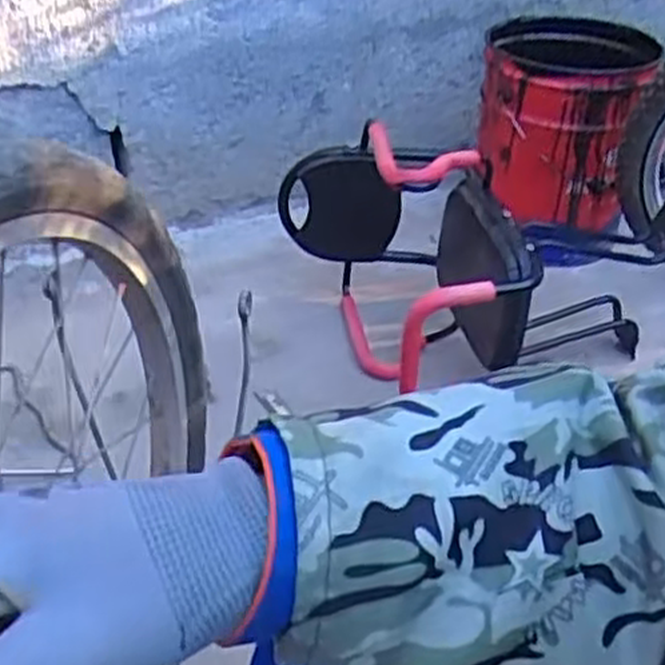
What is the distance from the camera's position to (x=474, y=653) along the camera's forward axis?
323mm

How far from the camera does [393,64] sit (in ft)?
5.372

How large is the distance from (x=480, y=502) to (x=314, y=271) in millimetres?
1222

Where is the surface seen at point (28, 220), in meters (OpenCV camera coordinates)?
(-0.144, -0.053, 0.427)

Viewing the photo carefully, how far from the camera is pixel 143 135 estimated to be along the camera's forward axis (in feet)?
4.904

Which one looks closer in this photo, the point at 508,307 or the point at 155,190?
the point at 508,307

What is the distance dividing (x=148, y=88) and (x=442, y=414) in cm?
125.7

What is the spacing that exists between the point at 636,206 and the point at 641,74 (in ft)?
0.668

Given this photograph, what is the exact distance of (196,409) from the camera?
2.205ft

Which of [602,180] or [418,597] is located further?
[602,180]

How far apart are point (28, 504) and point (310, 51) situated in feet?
4.489

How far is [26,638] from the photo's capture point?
0.878 feet

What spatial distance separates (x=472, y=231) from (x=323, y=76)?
448 millimetres

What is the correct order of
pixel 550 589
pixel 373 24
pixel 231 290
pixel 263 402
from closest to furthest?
pixel 550 589, pixel 263 402, pixel 231 290, pixel 373 24

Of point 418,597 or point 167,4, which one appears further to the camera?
point 167,4

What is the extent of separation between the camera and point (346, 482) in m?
0.303

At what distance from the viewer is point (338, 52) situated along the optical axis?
5.161 ft

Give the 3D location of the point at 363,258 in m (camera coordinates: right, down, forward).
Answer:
(0.049, -0.116, 1.403)

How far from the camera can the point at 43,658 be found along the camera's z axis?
0.264 metres

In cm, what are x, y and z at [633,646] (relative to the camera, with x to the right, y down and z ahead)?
(11.6, 12.1, 35.2)

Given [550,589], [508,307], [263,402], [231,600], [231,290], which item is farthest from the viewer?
[231,290]

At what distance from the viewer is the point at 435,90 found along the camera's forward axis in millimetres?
1706

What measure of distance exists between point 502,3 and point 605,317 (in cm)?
71.5
